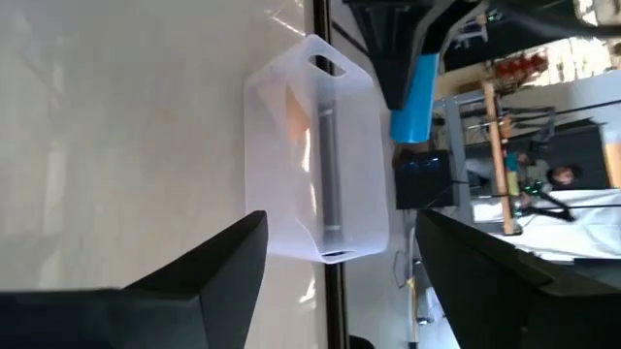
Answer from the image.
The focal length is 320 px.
[request] Which is farther away in this picture, point [548, 136] or point [472, 79]?
[reply] point [472, 79]
[request] What depth does the camera see point [406, 40] at? No need to be exact.
[reply] ~0.2 metres
[request] Along the viewing direction, how far away is point [362, 251]? No need to be exact.
[reply] ~0.3 metres
[request] What is the distance between the camera and point [526, 100]? No need to be exact.
[reply] ~3.8 metres
[request] What's the z-distance of point [328, 131] from the camera? No need to be exact.
[reply] ~0.4 metres
[request] Report the depth value at point [444, 191]. No need to be exact.
[reply] ~2.6 metres
